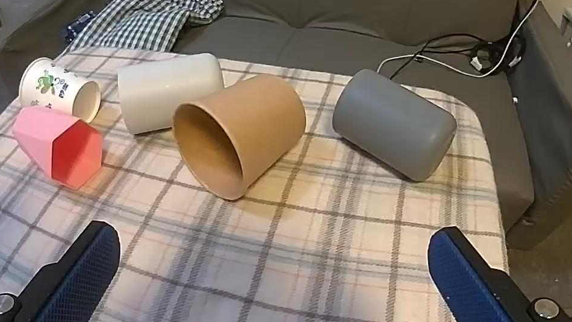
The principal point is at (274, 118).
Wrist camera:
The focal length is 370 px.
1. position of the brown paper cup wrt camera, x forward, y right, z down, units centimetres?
(26.0, -3.1, 1.1)
